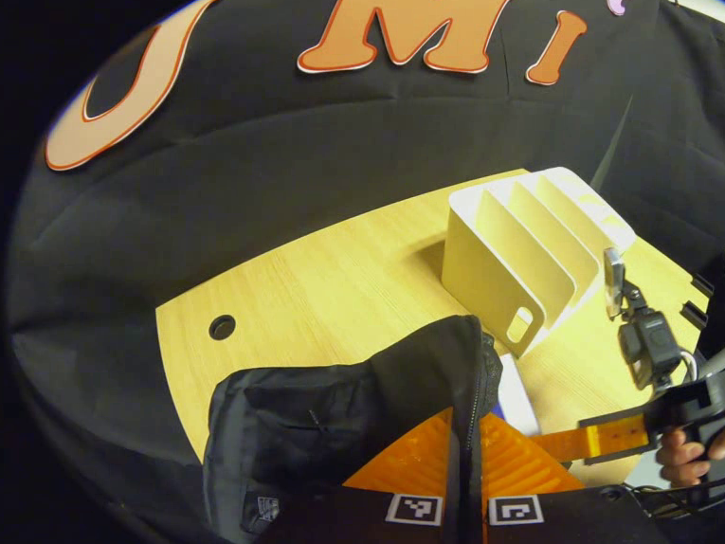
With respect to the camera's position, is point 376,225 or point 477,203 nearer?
point 477,203

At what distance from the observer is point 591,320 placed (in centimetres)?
44.3

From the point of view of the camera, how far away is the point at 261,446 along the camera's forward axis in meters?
0.295

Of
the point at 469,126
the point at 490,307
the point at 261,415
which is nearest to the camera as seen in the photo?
the point at 261,415

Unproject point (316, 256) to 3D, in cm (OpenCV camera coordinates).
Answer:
(-9.4, -3.6, 60.5)

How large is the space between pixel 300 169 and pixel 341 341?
338 mm

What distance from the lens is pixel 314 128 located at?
17.73 inches

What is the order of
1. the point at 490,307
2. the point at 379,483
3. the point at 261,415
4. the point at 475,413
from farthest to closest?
the point at 490,307 > the point at 261,415 > the point at 475,413 > the point at 379,483

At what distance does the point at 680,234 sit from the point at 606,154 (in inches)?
19.42

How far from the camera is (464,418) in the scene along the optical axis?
0.114 m

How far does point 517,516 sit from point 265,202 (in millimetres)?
569

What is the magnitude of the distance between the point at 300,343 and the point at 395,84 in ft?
1.667

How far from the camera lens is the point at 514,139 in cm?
67.4

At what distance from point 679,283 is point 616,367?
444mm

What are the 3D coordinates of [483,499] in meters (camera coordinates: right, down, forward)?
(0.030, 0.077, 0.061)

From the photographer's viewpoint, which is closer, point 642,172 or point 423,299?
point 423,299

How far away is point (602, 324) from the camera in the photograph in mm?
434

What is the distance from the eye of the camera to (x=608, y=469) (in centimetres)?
20.5

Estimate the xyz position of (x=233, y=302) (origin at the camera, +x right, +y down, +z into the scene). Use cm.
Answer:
(-24.7, 5.7, 53.6)

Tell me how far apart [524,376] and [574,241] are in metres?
0.271

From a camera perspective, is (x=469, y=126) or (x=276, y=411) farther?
(x=469, y=126)

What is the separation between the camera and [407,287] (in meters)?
0.534

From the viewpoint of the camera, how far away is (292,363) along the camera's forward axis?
44.1cm
